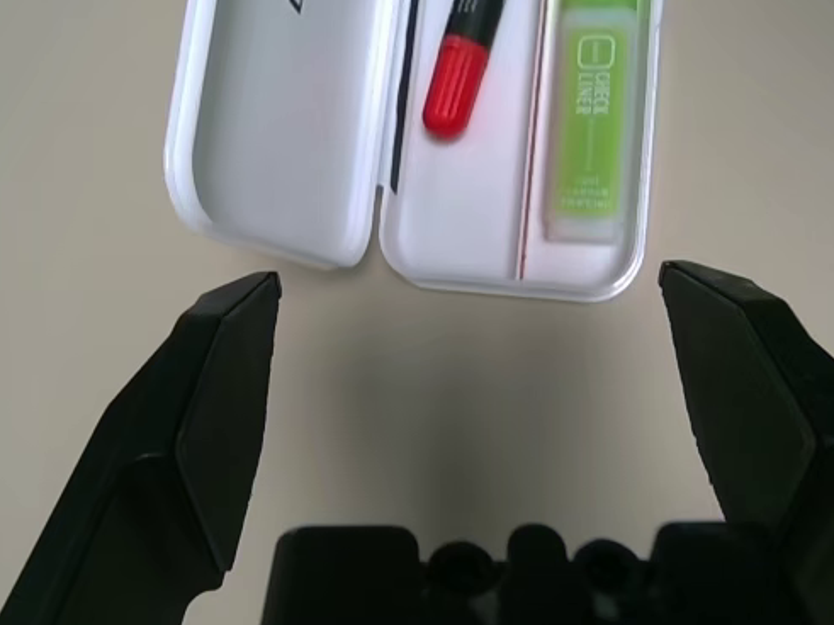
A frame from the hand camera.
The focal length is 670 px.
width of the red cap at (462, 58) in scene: 0.6 inches
